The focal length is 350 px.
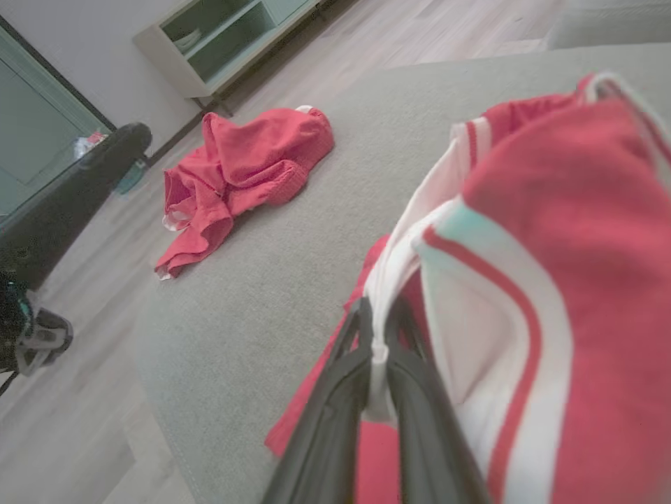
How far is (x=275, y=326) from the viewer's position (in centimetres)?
27.3

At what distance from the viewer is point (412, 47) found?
1.542 meters

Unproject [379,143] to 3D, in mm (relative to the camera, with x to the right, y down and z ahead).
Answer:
(47, -112, 365)

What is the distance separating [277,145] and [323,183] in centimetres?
5.9

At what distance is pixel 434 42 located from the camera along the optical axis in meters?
1.461

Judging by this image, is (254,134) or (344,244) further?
(254,134)

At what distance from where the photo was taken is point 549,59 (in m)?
0.315

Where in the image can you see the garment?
[592,244]

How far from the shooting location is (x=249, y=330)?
0.289m

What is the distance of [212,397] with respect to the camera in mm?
274

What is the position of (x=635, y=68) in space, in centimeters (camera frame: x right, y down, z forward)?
(23.6, -14.7, 25.0)

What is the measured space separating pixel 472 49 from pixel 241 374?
1415 millimetres

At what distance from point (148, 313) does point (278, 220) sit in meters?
0.198

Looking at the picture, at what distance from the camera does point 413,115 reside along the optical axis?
370 mm

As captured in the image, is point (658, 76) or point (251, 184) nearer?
point (658, 76)

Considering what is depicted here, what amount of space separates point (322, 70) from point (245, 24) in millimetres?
682

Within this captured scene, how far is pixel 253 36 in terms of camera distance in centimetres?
224.7

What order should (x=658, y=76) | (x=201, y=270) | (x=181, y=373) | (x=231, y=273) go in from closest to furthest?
(x=658, y=76), (x=181, y=373), (x=231, y=273), (x=201, y=270)
